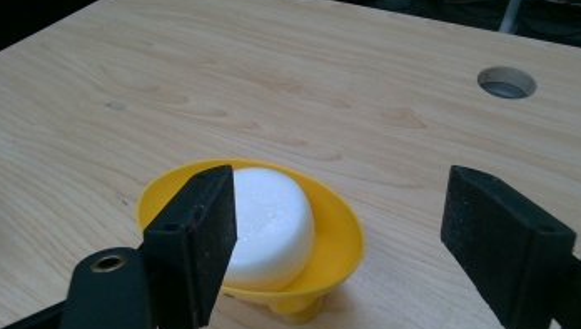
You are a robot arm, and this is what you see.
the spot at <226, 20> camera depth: 455mm.
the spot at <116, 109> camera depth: 360mm.
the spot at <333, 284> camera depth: 160mm.
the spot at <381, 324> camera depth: 196mm.
